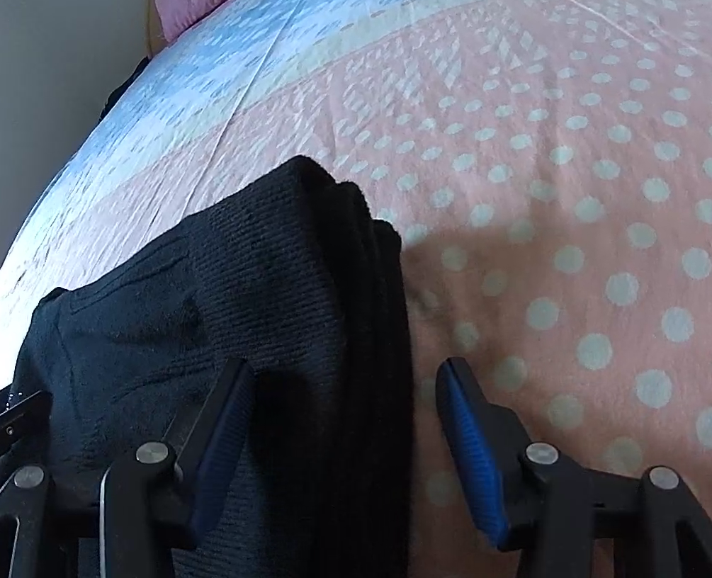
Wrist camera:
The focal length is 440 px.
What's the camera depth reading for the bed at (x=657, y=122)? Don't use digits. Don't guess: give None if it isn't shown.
thirteen centimetres

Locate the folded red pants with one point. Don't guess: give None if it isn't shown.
None

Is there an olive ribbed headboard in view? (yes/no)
no

